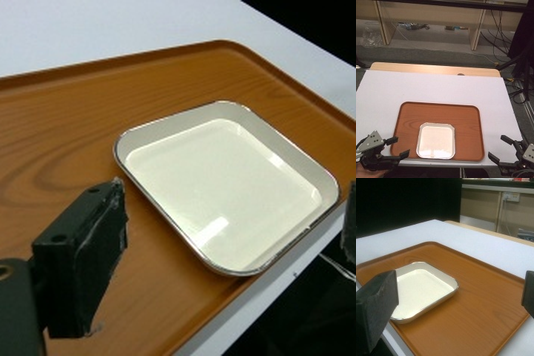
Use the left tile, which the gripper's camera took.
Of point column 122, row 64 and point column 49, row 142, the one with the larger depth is point column 122, row 64.
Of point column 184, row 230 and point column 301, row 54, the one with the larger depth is point column 301, row 54.
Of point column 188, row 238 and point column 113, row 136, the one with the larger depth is point column 113, row 136.
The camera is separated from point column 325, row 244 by 24.4 cm.
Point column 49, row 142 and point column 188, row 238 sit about 13.7 cm from each other.
